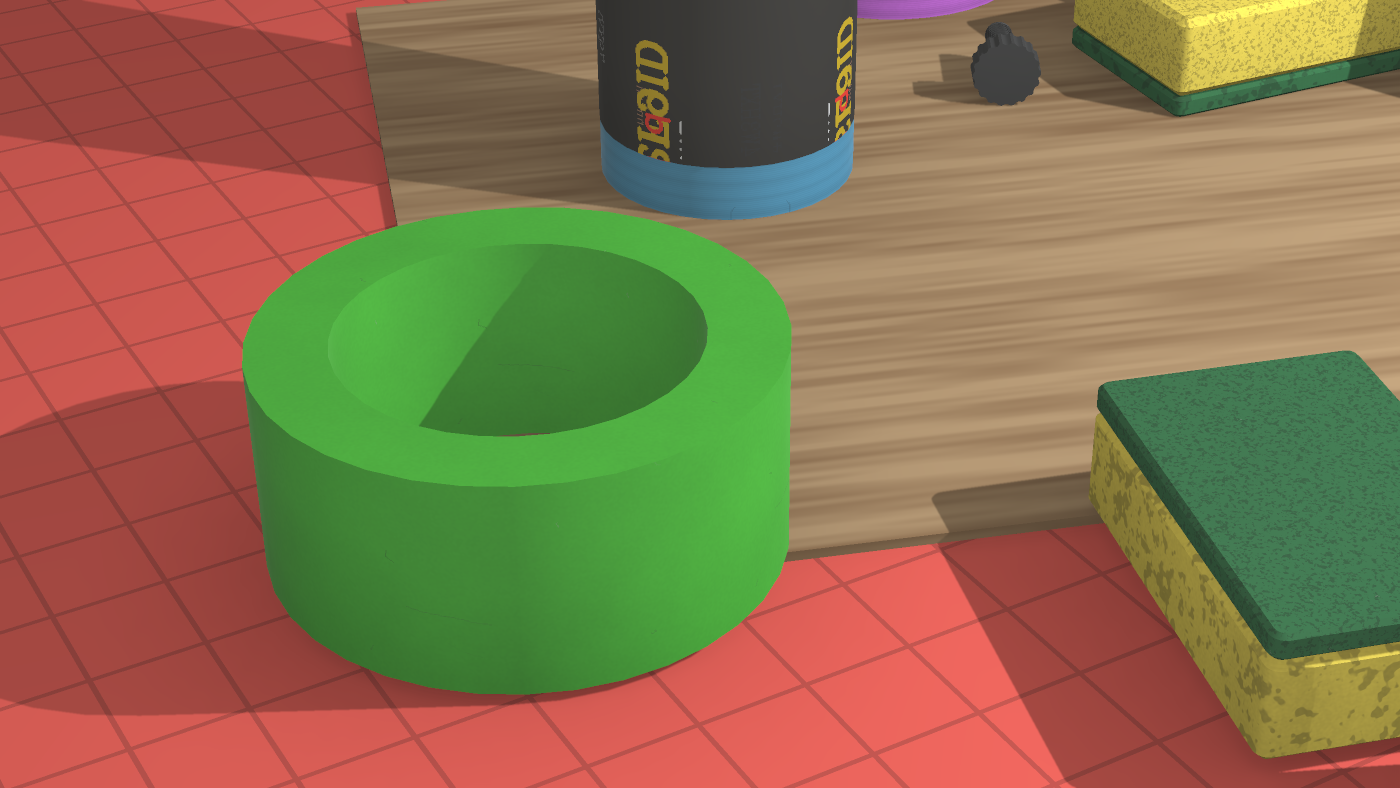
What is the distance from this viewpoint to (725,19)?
60.6 cm

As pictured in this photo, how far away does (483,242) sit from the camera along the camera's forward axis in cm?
52.5

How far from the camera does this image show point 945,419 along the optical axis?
55.3cm

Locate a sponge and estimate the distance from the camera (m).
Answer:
[1267,536], 0.462 m

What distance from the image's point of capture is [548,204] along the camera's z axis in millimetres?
644

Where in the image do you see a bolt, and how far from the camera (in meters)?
[1005, 66], 0.686 meters

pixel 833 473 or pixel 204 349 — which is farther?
pixel 204 349

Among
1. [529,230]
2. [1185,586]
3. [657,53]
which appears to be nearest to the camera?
[1185,586]

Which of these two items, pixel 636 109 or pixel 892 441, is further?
pixel 636 109

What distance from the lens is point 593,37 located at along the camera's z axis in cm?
73.6

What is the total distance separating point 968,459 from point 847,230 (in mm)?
109

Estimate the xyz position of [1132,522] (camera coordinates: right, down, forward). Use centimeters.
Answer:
(8.8, 2.6, 49.8)

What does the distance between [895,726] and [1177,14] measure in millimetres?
283

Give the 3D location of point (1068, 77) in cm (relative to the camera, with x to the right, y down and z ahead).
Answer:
(10.6, -9.1, 70.9)

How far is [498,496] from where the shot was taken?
44.7 cm

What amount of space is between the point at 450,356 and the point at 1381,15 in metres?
0.312

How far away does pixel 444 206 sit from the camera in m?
0.644

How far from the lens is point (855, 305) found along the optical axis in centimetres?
59.7

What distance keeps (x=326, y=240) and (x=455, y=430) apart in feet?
0.360
